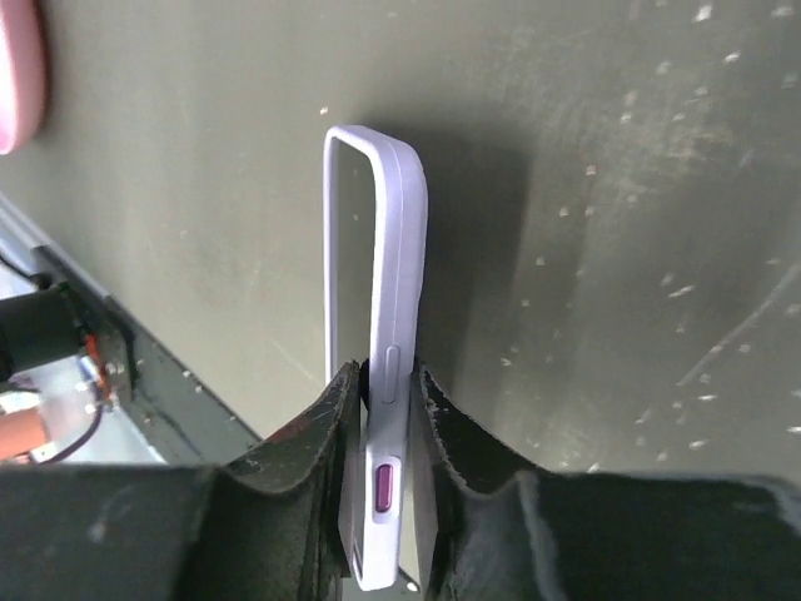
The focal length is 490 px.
how far ahead along the gripper direction is the pink plate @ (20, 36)
about 24.8cm
Whether the pink plate is to the gripper's right.
no
what's the forward distance to the phone from the fingertips along the tool axis
about 1.6cm
The gripper needs to line up with the phone; what side-to-side move does that take?
right: 0.1cm
